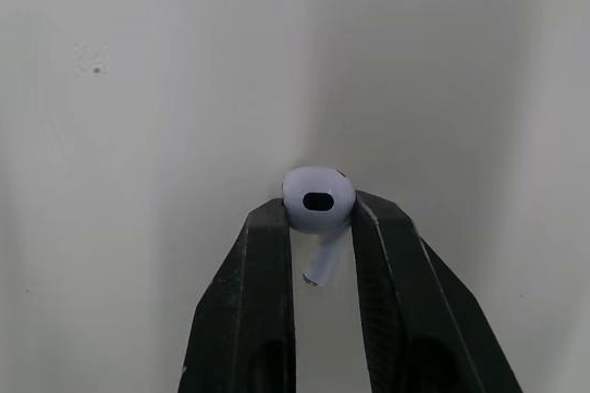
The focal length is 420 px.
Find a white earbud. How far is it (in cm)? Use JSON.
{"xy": [318, 194], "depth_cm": 9.1}
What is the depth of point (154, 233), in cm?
10.6
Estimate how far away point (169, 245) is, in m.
0.11
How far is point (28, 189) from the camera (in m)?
0.10
